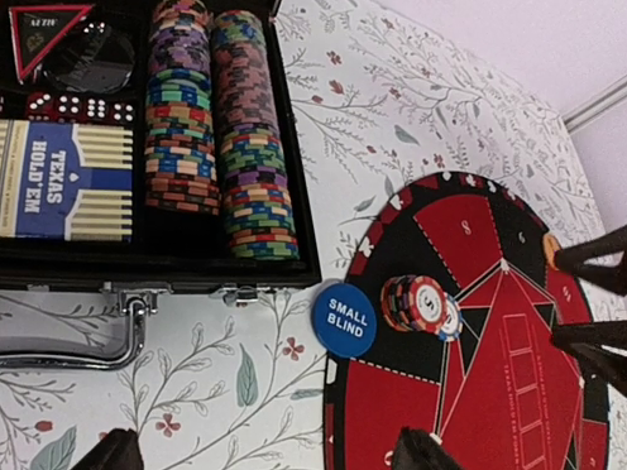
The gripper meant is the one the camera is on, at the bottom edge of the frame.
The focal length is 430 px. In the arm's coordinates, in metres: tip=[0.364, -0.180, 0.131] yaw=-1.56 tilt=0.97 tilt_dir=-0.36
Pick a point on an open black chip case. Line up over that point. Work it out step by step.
Open black chip case: pixel (302, 228)
Going straight down, the gripper lands at: (150, 431)
Gap right in the picture ≈ 0.072 m
Gap up in the picture ≈ 0.115 m
Picture right, in the arm's axes = (cos(yaw), sin(yaw)) = (cos(-1.56), sin(-1.56)) = (0.011, -1.000)
Picture up, in the arm's axes = (-sin(yaw), cos(yaw)) = (1.000, 0.011)
Move = gap right × picture right + gap up × picture up = 0.072 × (0.011, -1.000) + 0.115 × (1.000, 0.011) = (0.116, -0.071) m
Goal = tip + move = (0.364, -0.180) + (0.116, -0.071) = (0.480, -0.251) m
Distance to move = √(0.116² + (-0.071)²) = 0.136 m
Already lined up (within 0.02 m)? 0.136 ≥ 0.02, so no
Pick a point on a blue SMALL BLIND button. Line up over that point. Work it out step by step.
Blue SMALL BLIND button: pixel (345, 320)
Going straight down, the gripper lands at: (150, 431)
Gap right in the picture ≈ 0.118 m
Gap up in the picture ≈ 0.071 m
Picture right, in the arm's axes = (cos(yaw), sin(yaw)) = (cos(-1.56), sin(-1.56)) = (0.011, -1.000)
Picture up, in the arm's axes = (-sin(yaw), cos(yaw)) = (1.000, 0.011)
Move = gap right × picture right + gap up × picture up = 0.118 × (0.011, -1.000) + 0.071 × (1.000, 0.011) = (0.072, -0.117) m
Goal = tip + move = (0.364, -0.180) + (0.072, -0.117) = (0.436, -0.297) m
Distance to move = √(0.072² + (-0.117)²) = 0.137 m
Already lined up (within 0.02 m)? 0.137 ≥ 0.02, so no
